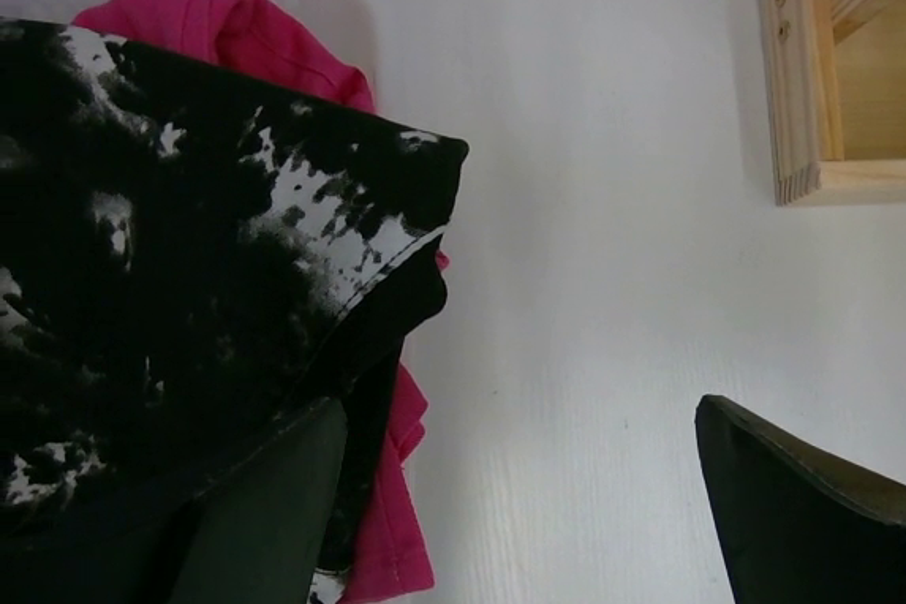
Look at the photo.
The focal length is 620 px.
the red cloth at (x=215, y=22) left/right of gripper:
Left
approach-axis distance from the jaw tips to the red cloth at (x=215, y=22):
7 inches
